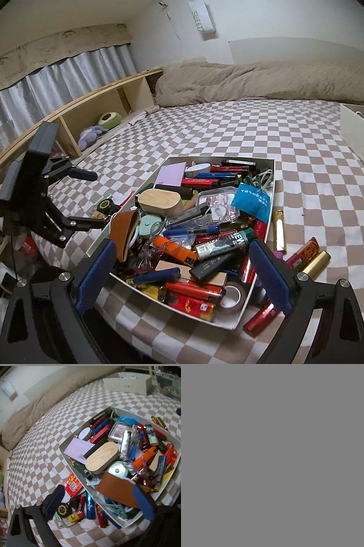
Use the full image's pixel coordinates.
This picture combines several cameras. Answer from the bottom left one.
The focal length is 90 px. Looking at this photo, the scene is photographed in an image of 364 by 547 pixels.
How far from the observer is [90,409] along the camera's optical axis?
0.44 meters

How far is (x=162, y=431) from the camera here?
0.603 feet

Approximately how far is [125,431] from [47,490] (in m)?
0.33

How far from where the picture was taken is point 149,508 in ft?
0.18

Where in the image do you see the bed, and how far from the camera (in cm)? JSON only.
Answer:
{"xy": [40, 449], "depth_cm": 43.5}

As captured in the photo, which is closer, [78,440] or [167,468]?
[167,468]

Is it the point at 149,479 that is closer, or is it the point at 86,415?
the point at 149,479

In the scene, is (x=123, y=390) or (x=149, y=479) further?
(x=123, y=390)

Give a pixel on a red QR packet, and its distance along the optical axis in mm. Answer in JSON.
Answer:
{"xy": [73, 486], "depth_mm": 240}

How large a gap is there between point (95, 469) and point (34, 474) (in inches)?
13.40

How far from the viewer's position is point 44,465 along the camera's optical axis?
35.8cm

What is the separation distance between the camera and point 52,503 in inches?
2.96

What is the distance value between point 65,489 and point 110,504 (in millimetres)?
154

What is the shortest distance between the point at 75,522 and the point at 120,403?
550 mm

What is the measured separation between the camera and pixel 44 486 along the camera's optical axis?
0.965ft

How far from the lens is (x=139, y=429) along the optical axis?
0.23 meters

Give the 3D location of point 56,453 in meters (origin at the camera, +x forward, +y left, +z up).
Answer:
(0.363, 0.151, 0.016)

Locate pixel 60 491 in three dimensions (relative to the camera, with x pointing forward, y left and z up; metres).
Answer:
(0.098, 0.039, -0.044)

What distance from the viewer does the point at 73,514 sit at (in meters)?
0.19
